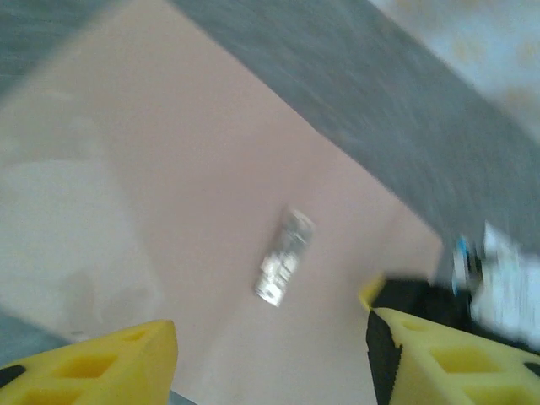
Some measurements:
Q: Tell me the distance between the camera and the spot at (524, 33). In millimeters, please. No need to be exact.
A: 488 mm
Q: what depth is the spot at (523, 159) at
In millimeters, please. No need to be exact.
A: 626 mm
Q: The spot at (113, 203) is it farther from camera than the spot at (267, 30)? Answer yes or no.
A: no
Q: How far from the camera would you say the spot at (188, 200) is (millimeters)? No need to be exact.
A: 313 mm
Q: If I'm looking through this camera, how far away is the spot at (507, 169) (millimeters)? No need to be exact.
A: 592 mm
